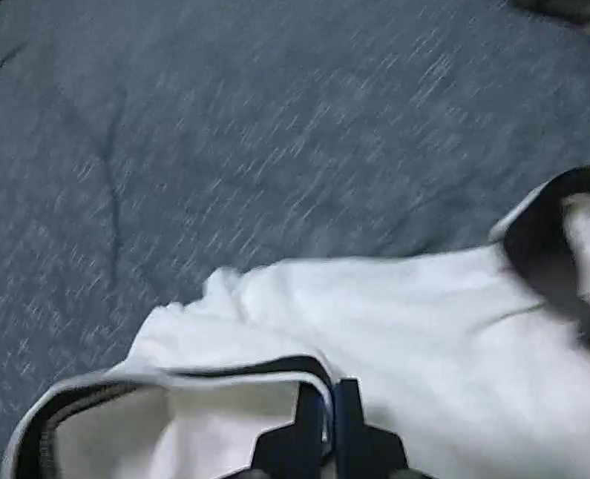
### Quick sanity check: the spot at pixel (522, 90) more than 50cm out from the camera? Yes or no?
No

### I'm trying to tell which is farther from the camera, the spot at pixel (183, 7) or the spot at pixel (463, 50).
The spot at pixel (183, 7)

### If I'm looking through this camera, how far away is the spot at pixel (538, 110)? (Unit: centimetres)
23.7cm

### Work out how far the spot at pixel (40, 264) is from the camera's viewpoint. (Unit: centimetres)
24.5cm

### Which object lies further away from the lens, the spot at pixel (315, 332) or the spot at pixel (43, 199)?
The spot at pixel (43, 199)

